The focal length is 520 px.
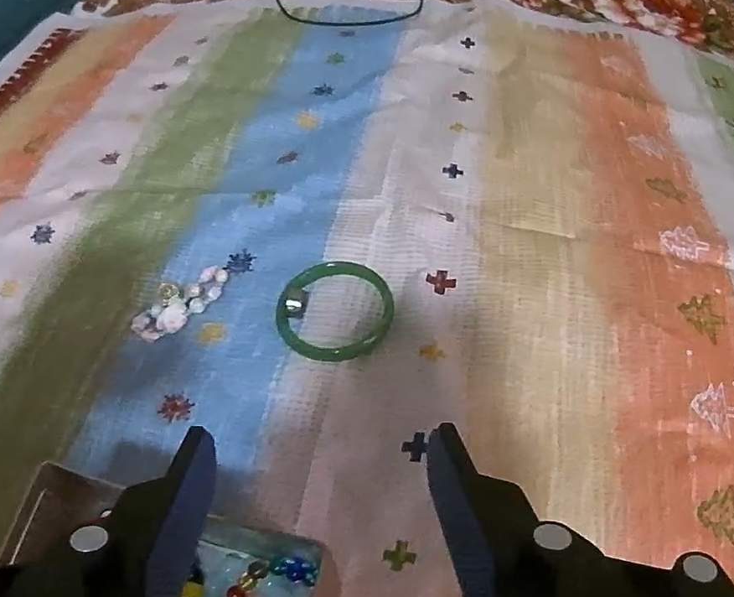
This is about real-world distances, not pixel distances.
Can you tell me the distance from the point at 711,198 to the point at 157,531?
47.8cm

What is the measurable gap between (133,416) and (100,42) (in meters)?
0.631

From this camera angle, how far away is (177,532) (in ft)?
0.270

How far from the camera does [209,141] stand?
44.4 centimetres

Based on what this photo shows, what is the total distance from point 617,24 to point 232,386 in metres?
0.670

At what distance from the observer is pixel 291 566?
22.2 cm

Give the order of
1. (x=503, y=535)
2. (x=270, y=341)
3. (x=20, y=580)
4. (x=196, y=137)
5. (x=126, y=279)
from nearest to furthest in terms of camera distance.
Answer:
(x=20, y=580) < (x=503, y=535) < (x=270, y=341) < (x=126, y=279) < (x=196, y=137)

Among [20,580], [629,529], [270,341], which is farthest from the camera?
[270,341]

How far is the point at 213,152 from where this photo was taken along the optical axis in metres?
0.433

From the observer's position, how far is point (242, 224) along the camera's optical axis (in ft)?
1.227

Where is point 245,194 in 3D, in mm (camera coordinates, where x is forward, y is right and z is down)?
(393, -95, -82)

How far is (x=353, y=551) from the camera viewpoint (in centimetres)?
23.2

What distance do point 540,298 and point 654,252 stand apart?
111mm

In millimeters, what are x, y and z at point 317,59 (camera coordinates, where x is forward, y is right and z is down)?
(526, -51, -265)

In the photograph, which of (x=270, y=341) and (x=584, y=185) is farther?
(x=584, y=185)

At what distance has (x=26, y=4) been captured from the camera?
648 millimetres

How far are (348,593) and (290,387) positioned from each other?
12.1 cm

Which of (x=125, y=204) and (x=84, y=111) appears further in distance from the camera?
(x=84, y=111)

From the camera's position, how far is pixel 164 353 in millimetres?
310

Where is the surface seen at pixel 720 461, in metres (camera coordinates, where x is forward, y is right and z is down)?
(0.244, 0.213, 0.094)

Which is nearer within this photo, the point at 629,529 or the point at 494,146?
the point at 629,529

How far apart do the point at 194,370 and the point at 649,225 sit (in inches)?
13.60

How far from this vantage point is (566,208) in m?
0.368
